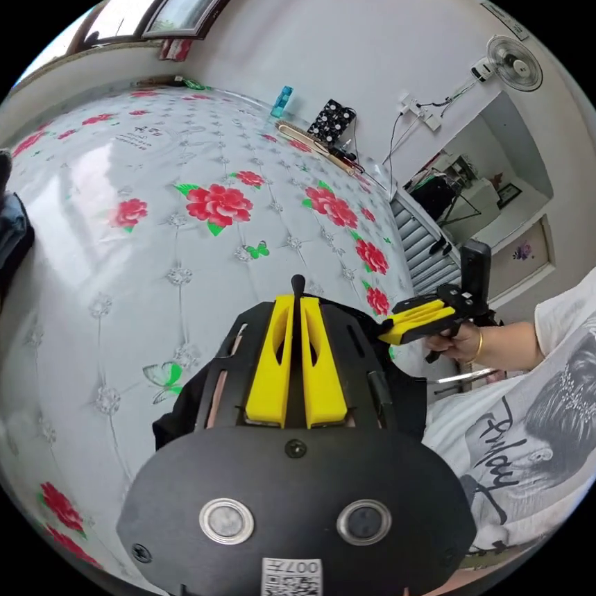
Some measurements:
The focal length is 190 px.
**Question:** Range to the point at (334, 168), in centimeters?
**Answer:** Roughly 86.8cm from the viewpoint.

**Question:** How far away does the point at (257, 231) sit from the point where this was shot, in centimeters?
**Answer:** 36.7cm or so.

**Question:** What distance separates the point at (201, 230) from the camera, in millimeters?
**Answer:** Its depth is about 306mm.

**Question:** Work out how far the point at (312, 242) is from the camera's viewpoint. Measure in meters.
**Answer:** Its depth is about 0.431m.

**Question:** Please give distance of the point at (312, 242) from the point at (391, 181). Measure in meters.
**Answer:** approx 1.292m

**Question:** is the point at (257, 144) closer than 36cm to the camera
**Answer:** no

